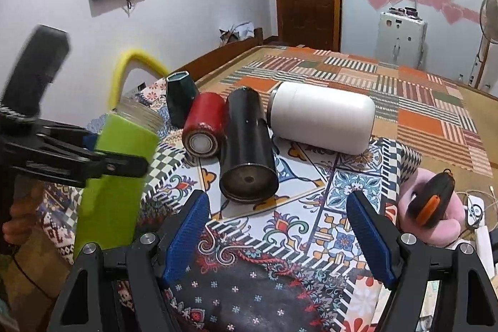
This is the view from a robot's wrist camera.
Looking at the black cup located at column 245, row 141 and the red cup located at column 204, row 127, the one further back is the red cup.
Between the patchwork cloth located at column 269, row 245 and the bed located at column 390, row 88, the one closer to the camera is the patchwork cloth.
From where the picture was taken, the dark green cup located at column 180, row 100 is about 36.0 centimetres away.
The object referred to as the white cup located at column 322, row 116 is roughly 13.9 centimetres long.
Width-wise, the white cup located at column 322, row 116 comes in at 8.1 centimetres.
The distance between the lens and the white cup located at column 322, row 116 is 26.6 centimetres.
